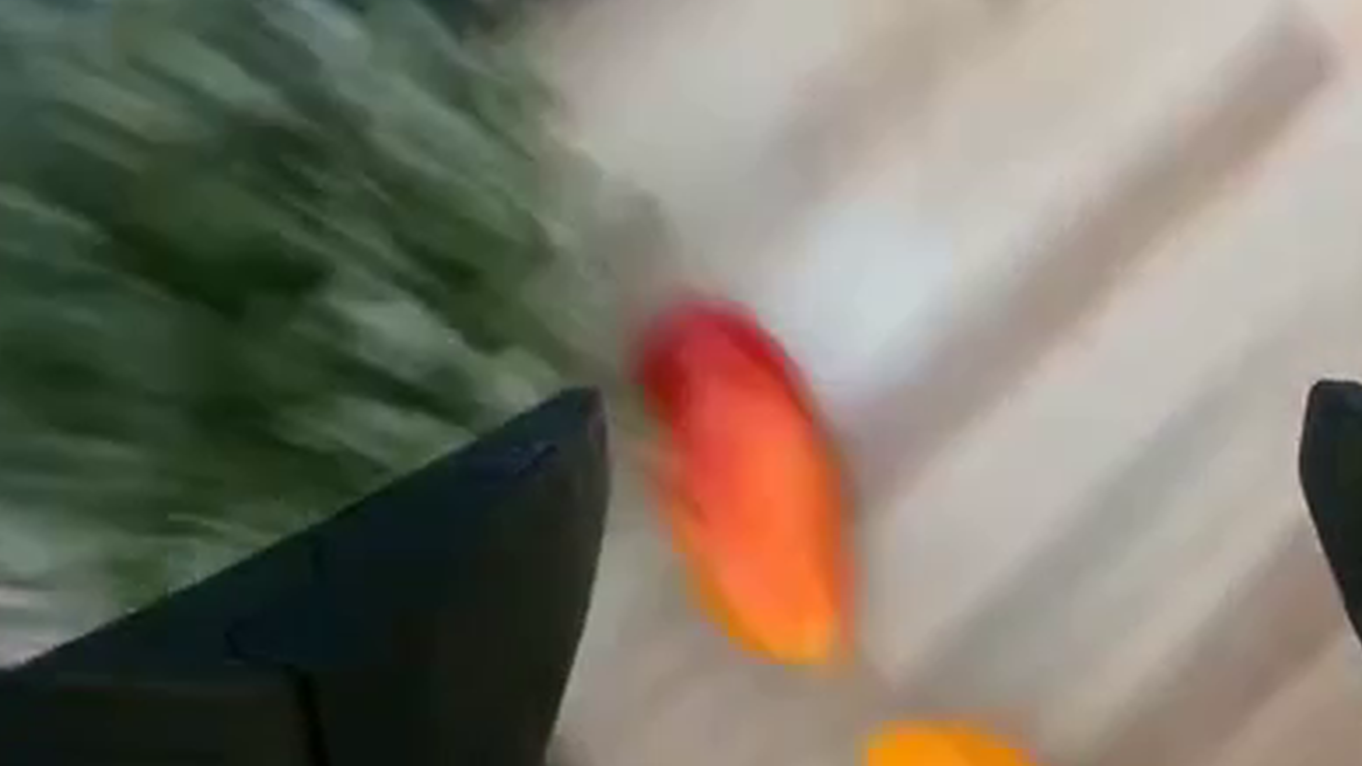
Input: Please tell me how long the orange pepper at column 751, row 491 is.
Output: Roughly 120 mm.
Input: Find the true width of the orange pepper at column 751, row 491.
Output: Close to 55 mm.
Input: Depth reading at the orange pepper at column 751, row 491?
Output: 345 mm.
